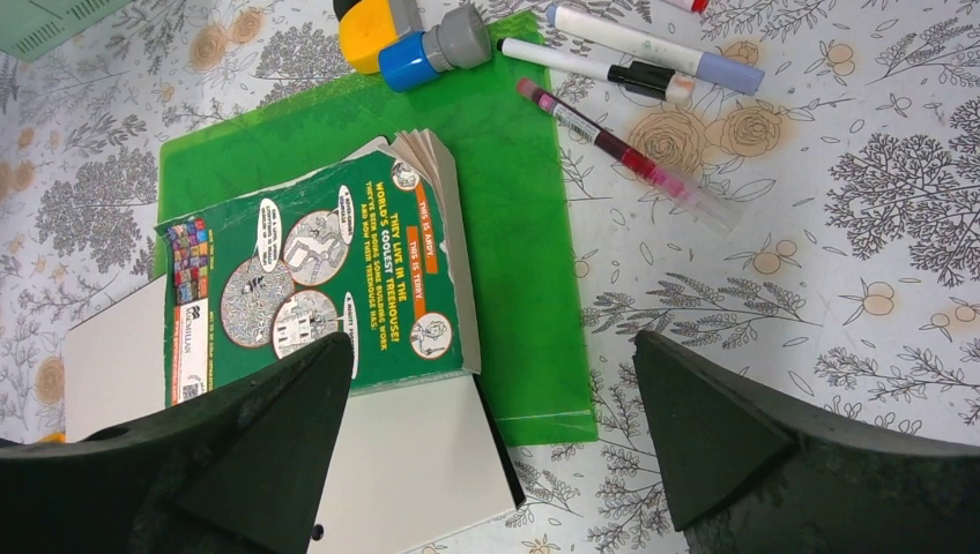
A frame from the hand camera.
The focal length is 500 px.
If the image were rotated a full 360 degrees, which side would the book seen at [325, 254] be on, left or right? Left.
From the camera's perspective, should a hand pushing the book sideways away from the gripper start on its left or right side? Right.
